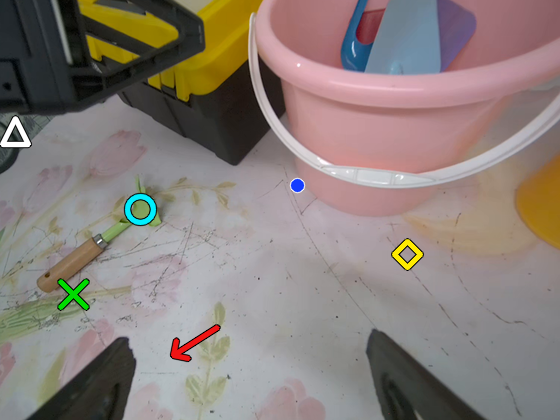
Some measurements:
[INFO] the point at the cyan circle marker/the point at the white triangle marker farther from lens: point at the white triangle marker
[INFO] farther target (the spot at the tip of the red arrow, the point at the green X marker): point at the green X marker
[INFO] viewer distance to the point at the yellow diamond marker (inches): 11.1
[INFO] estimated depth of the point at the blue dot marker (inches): 13.3
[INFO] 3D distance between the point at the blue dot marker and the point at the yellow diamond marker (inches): 5.6
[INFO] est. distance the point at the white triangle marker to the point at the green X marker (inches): 17.3
